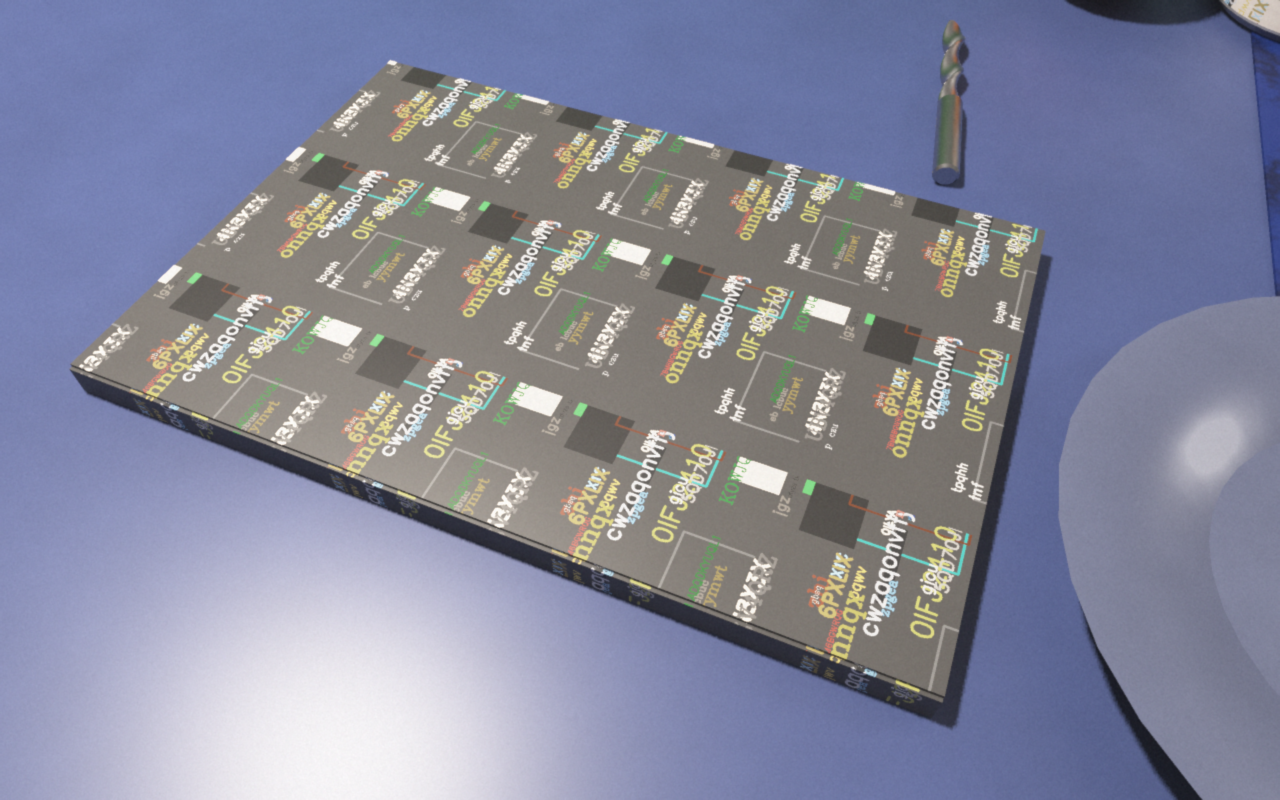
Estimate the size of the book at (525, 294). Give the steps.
Physical span ≈ 23.2 cm
Edges: (253, 190), (992, 475)
Span in the image = √((992 - 253)² + (475 - 190)²) = 792 px
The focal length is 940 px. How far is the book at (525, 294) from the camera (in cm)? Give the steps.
Depth = focal length × physical span / span in the image = 940 × 23.2 / 792 = 27.5 cm
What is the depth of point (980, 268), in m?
0.277
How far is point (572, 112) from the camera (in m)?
0.323
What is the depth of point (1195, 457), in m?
0.236
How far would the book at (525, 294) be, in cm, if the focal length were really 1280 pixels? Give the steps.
Depth = focal length × physical span / span in the image = 1280 × 23.2 / 792 = 37.5 cm
